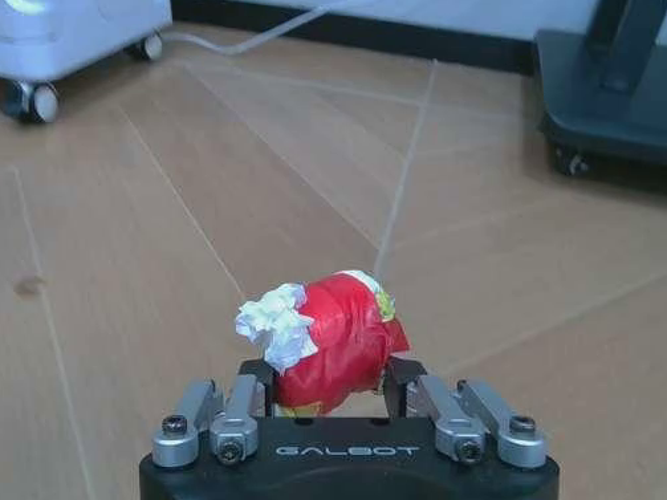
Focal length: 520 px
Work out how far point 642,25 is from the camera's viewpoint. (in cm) 62cm
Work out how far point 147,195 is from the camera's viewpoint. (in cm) 52cm
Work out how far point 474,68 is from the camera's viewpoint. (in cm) 97cm
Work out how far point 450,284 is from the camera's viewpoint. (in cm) 46cm
